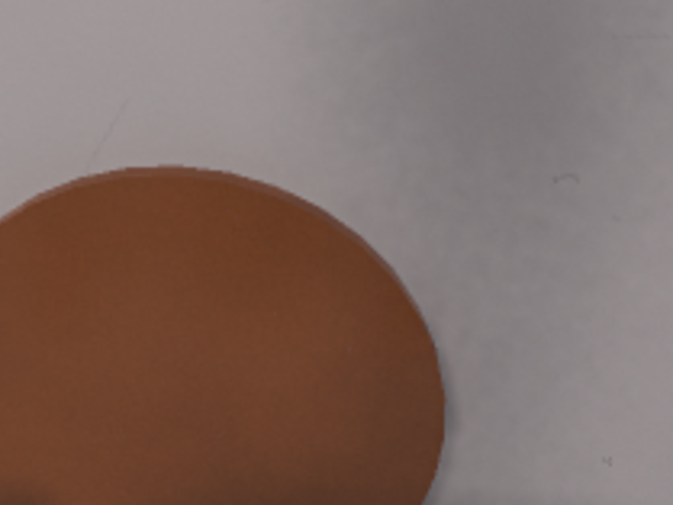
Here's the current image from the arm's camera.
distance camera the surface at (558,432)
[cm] about 19.6 cm
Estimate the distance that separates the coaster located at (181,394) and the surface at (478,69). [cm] about 7.2 cm
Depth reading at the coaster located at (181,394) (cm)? about 18.7 cm
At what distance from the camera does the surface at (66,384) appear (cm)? about 18.6 cm
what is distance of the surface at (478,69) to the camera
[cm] about 16.8 cm
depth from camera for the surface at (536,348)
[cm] about 18.9 cm
